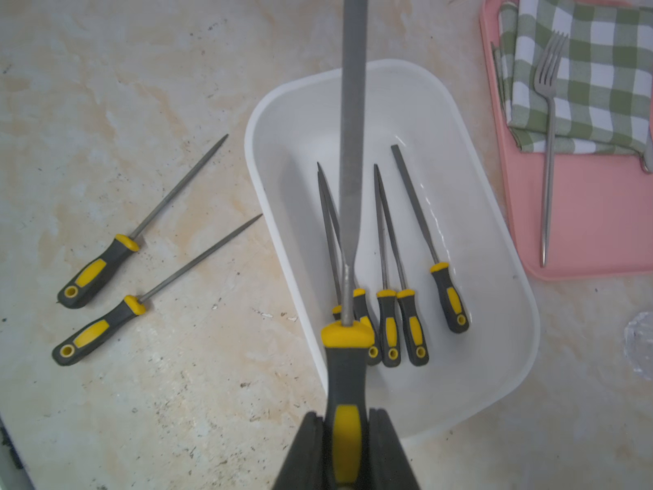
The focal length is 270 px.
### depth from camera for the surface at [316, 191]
10.0 in

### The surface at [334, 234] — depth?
9.8 in

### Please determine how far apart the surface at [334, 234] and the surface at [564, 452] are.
11.2 in

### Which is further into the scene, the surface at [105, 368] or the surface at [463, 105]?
The surface at [463, 105]

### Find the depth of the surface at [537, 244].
10.2 in

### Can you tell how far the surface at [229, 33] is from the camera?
10.9 in

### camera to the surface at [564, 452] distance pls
9.1 in

